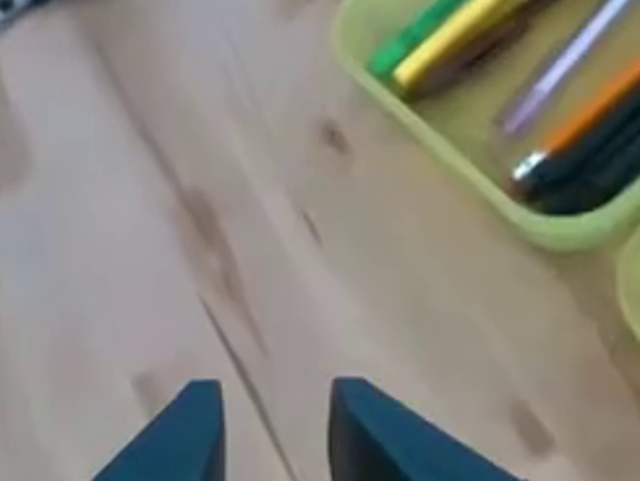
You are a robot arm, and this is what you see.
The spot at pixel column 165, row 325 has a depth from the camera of 0.360 m.
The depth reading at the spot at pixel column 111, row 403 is 0.354 m.
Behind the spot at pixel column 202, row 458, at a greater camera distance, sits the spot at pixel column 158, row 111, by 0.325 m.
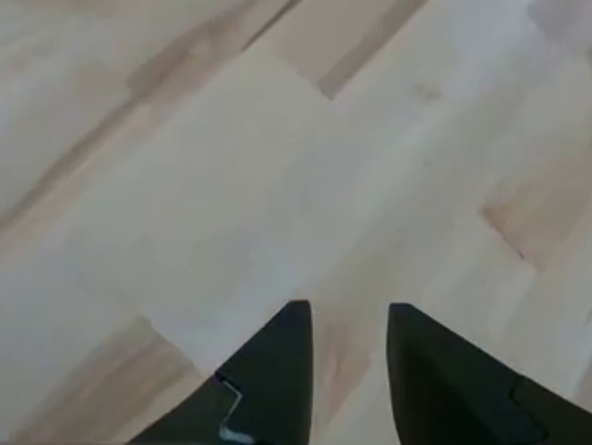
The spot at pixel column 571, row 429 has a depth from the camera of 0.060 m.
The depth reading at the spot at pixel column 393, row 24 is 0.291 m.
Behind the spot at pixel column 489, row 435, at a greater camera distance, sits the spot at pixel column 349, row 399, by 0.172 m.
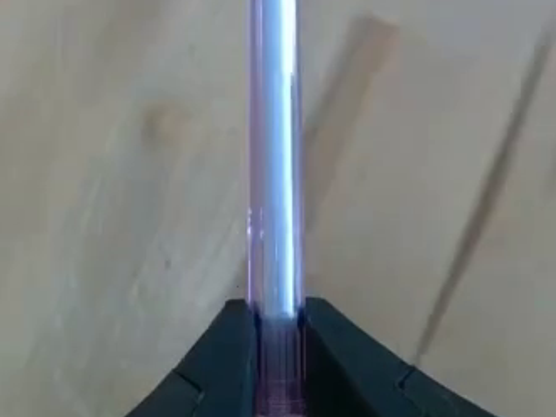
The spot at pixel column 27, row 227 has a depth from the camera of 0.125 m.
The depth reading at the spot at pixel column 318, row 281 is 0.124 m.
